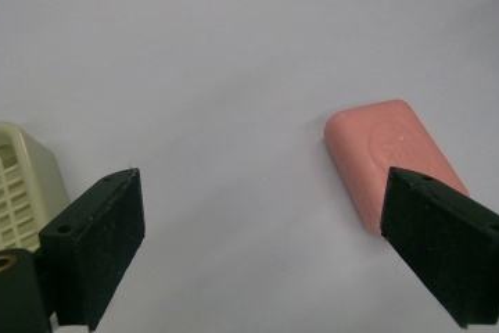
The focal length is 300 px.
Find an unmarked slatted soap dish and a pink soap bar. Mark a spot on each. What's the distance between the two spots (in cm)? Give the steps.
Unmarked slatted soap dish: pixel (2, 190), depth ~ 18.3 cm
Pink soap bar: pixel (379, 139), depth ~ 17.4 cm
Offset across the image ~ 22.8 cm
Depth offset = 18.3 - 17.4 = 0.9 cm
Distance = sqrt(offset across the image**2 + depth offset**2) = sqrt(22.8**2 + 0.9**2) = 22.8 cm
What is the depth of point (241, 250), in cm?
17.5
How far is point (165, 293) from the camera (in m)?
0.17
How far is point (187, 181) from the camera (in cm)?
19.7
